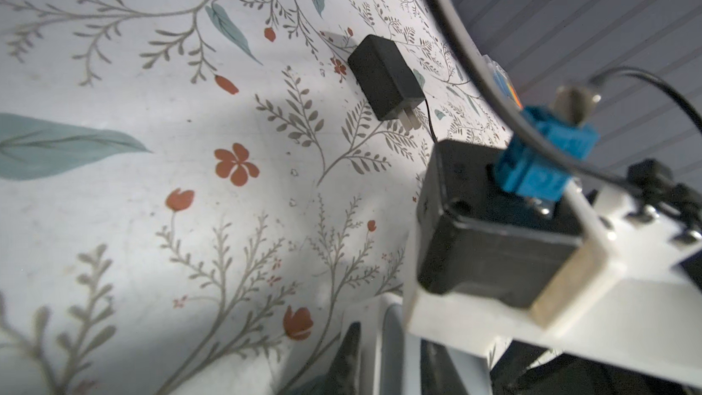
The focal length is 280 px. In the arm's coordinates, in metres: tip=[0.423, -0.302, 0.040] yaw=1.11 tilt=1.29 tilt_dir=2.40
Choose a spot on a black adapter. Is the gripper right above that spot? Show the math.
Black adapter: pixel (376, 62)
Where the gripper would land: (389, 341)
Gap right in the image: about -0.010 m
Gap up in the image: about 0.157 m
Image right, in the arm's axes = (cos(yaw), sin(yaw)) = (cos(1.11), sin(1.11)) = (0.445, 0.896)
Image up, in the arm's axes = (-sin(yaw), cos(yaw)) = (-0.896, 0.445)
Move = gap right * image right + gap up * image up = -0.010 * (0.445, 0.896) + 0.157 * (-0.896, 0.445) = (-0.145, 0.061) m
Goal = tip + move = (0.423, -0.302) + (-0.145, 0.061) = (0.278, -0.241) m
Length of the move = sqrt((-0.145)^2 + 0.061^2) = 0.157 m
Lined up (within 0.02 m)? 0.157 >= 0.02, so no
